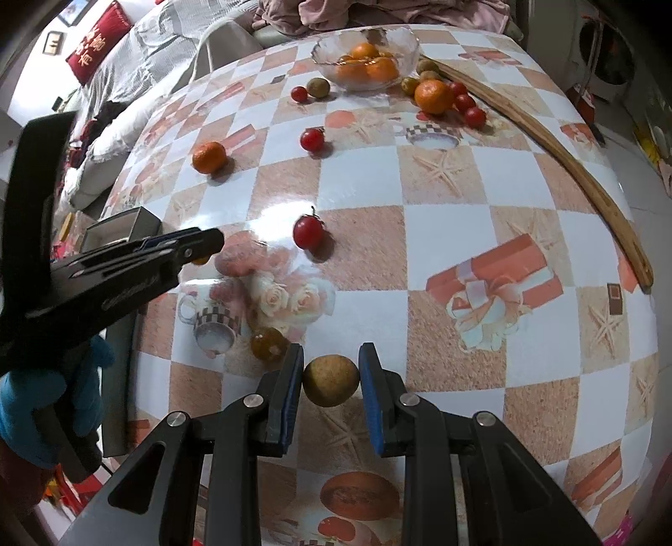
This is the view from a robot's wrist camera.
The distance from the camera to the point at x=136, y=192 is 12.0 inches.
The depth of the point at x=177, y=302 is 8.3 inches.
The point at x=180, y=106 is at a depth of 14.5 inches.
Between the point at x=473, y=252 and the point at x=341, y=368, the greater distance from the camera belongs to the point at x=473, y=252.
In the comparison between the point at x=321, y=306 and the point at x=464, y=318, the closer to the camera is the point at x=464, y=318.
